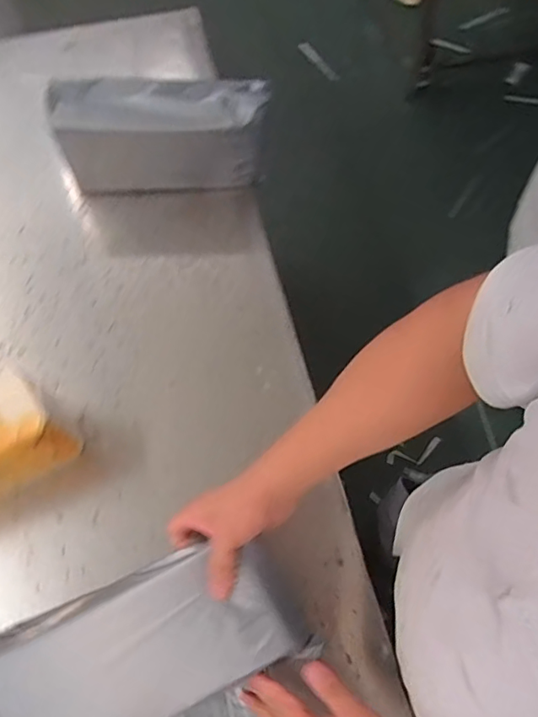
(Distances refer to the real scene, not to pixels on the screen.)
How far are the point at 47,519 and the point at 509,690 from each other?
0.581 m

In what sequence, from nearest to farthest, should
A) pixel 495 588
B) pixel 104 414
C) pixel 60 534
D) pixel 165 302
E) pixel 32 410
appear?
pixel 495 588 < pixel 32 410 < pixel 60 534 < pixel 104 414 < pixel 165 302

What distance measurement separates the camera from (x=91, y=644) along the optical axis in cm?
51.0

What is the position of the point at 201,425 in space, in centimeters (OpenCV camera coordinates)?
(-9.3, 9.4, 74.8)

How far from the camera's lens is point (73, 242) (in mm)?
865

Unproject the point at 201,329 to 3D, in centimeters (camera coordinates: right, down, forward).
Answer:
(-10.0, -4.2, 80.3)

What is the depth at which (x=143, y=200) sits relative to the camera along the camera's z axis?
871mm

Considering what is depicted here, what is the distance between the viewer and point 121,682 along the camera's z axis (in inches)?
19.95

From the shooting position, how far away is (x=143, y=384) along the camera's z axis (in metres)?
0.766

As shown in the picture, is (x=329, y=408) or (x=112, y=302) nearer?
(x=329, y=408)

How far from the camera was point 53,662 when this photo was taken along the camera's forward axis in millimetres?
510

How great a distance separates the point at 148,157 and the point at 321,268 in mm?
1007

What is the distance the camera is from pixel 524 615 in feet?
0.914

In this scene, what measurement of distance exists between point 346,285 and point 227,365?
3.635 ft

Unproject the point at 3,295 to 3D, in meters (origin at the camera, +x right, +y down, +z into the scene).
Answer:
(-0.396, -0.093, 0.827)

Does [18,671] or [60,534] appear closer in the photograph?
[18,671]

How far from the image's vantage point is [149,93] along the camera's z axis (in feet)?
2.589

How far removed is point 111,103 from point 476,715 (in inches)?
32.57

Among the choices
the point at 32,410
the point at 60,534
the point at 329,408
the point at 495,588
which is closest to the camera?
the point at 495,588

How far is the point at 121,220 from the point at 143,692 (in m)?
0.658

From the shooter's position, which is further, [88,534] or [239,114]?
[239,114]

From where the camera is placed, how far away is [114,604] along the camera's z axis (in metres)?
0.516

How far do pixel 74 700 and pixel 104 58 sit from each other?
102.0 cm
